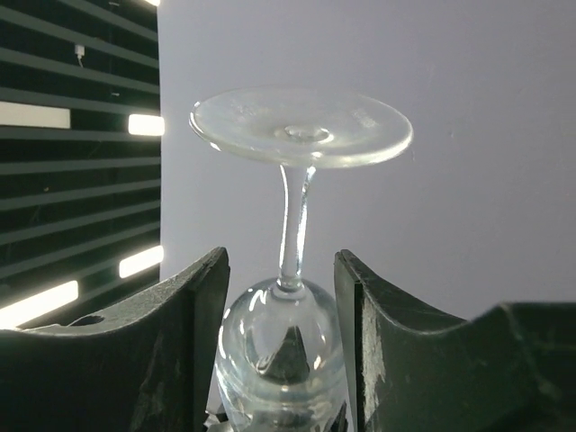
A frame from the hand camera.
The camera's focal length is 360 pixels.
Operator: Depth of the spot at column 133, row 94 from the viewer in feet? Number only.
Robot: 7.2
Operator: Quick one: depth of the spot at column 136, row 130 in feet? Number only.
Robot: 7.4
Operator: For this image, determine the depth of the spot at column 378, row 73. (in feet) Number only.
Robot: 1.5
Operator: If I'm looking through this camera, how far away is the spot at column 132, row 73 in feet? Number only.
Robot: 7.0
Operator: I'm wondering how far the spot at column 24, row 251 is from the spot at column 133, row 94. (in feet) Number only.
Robot: 3.6
